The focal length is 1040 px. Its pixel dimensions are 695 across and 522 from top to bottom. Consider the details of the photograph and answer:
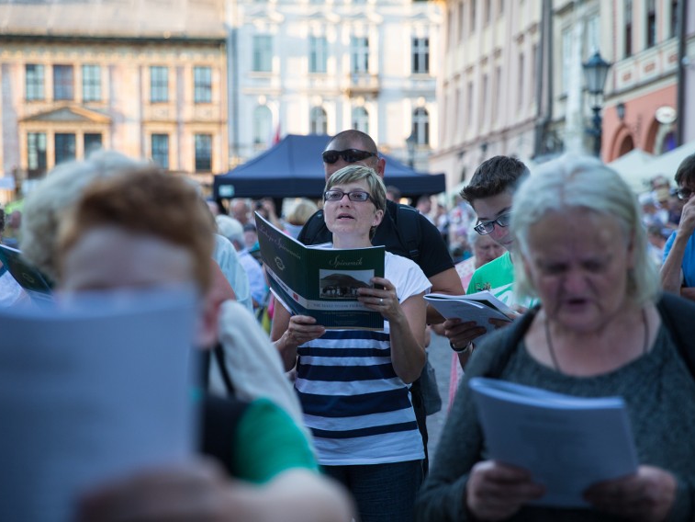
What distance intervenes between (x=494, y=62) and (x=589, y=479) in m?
36.8

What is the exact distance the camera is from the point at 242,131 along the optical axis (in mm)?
54007

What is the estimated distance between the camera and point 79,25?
5574 centimetres

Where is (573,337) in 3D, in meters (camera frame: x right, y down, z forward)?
(0.48, 0.16, 2.20)

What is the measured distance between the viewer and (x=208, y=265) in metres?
1.51

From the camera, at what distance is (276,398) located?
71.6 inches

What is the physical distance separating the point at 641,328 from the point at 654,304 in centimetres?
7

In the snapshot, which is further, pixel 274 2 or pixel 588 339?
pixel 274 2

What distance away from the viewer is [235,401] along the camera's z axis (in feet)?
5.62

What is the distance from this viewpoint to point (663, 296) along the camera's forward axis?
2.25 m

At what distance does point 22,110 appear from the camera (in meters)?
55.1

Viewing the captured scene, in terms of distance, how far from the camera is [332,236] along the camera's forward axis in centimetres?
432

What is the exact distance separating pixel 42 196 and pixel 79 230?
1.74 ft

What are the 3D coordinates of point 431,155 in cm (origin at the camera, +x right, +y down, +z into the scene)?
(385, -479, 4715)

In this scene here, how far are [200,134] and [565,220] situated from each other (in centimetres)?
5422

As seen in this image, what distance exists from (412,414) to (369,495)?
346 mm

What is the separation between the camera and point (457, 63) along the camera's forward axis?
140 ft

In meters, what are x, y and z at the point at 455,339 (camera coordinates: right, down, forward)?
(0.40, 0.29, 3.85)

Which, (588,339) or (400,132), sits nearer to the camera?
(588,339)

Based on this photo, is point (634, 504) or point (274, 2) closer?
point (634, 504)

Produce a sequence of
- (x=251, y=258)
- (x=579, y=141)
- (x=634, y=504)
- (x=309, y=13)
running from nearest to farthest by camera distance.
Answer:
(x=634, y=504), (x=251, y=258), (x=579, y=141), (x=309, y=13)

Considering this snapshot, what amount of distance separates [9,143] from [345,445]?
5477 centimetres

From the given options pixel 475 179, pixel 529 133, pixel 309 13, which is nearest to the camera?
pixel 475 179
